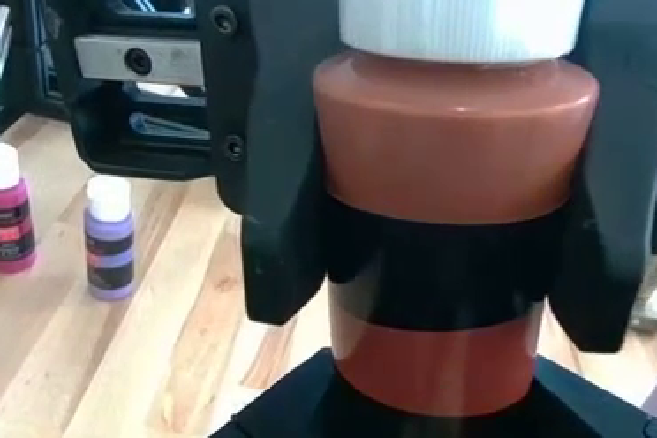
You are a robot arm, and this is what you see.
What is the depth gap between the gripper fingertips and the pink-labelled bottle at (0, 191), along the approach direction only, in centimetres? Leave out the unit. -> 29.6
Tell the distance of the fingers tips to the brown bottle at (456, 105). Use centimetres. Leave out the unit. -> 6.0
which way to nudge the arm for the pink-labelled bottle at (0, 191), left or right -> left
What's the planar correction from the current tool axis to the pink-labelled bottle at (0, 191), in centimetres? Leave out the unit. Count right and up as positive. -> [-27.6, -2.8]
